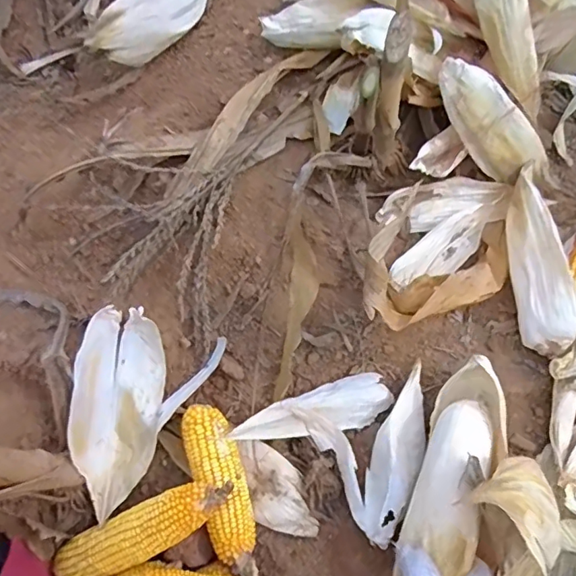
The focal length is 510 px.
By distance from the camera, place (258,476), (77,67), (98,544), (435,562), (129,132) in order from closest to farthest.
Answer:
(435,562) < (98,544) < (258,476) < (129,132) < (77,67)

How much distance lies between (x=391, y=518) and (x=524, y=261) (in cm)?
33.6

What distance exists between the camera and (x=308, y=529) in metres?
0.55

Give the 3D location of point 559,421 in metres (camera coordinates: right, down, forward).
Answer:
(0.312, 0.154, 0.576)

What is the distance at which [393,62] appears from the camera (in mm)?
520

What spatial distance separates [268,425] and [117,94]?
51.8 centimetres

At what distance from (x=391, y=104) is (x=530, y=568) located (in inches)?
18.55

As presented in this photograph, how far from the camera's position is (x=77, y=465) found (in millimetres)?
527

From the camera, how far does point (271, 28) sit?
2.318 feet

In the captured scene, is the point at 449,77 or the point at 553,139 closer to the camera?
the point at 449,77

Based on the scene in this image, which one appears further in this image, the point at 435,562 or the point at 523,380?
the point at 523,380

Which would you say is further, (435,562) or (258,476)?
(258,476)

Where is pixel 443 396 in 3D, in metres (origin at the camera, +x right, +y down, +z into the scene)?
(0.176, 0.123, 0.572)

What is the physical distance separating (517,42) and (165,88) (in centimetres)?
47.6

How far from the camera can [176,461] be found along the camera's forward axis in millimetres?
581

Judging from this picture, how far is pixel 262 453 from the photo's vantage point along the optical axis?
0.58 metres

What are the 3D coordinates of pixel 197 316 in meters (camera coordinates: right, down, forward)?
(-0.102, 0.033, 0.587)

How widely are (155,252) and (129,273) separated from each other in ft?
0.12

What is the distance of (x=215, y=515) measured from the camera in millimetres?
516

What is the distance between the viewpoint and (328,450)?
1.906 feet

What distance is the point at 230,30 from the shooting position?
774 millimetres

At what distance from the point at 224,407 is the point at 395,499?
0.21 meters

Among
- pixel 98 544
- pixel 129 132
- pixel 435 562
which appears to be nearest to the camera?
pixel 435 562
